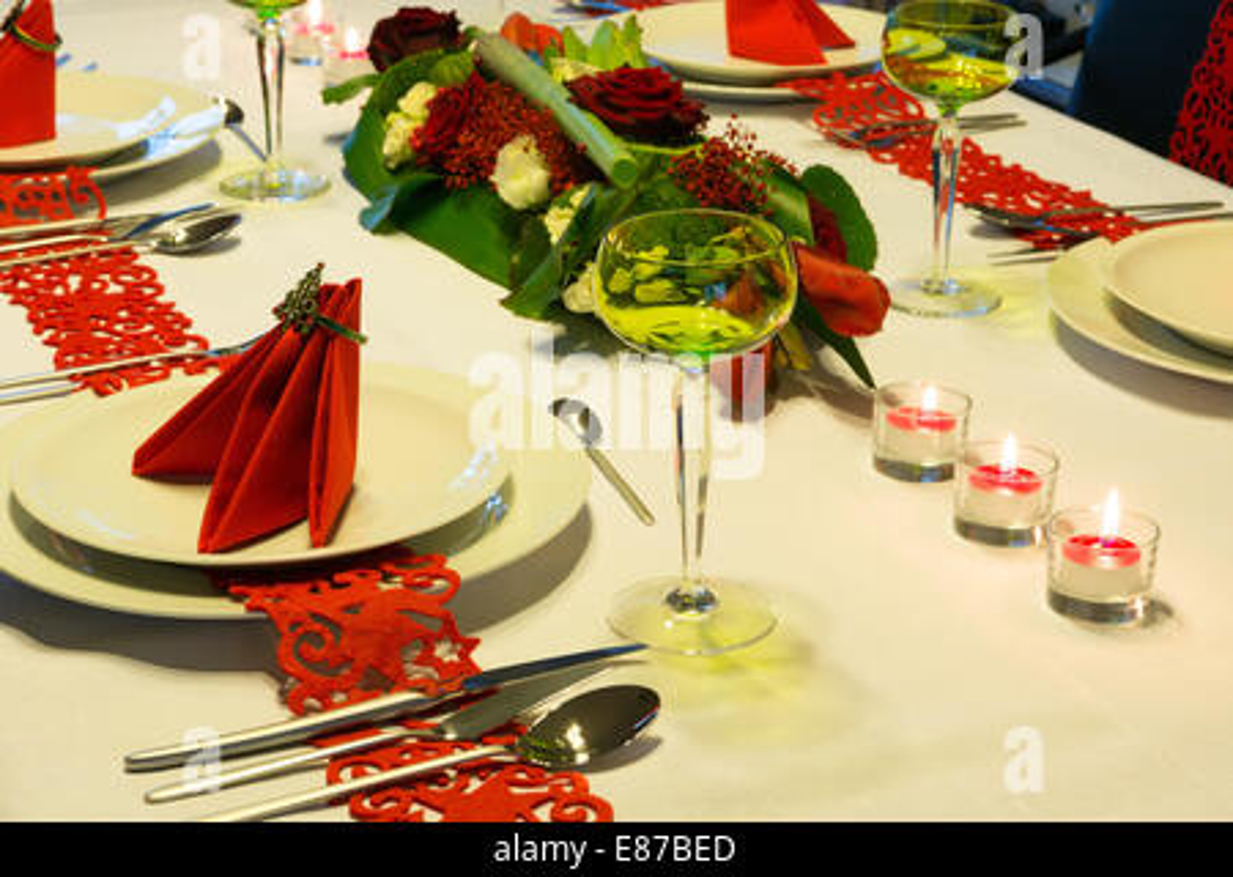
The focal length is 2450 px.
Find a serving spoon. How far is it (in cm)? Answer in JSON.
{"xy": [532, 746], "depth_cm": 91.7}
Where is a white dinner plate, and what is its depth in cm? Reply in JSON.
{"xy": [168, 516], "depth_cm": 103.6}
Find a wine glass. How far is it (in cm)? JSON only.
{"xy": [694, 324], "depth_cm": 94.6}
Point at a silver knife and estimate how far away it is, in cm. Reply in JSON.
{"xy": [360, 711], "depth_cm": 93.2}
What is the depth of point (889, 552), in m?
1.076
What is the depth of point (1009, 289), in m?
1.415
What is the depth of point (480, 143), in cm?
142.6
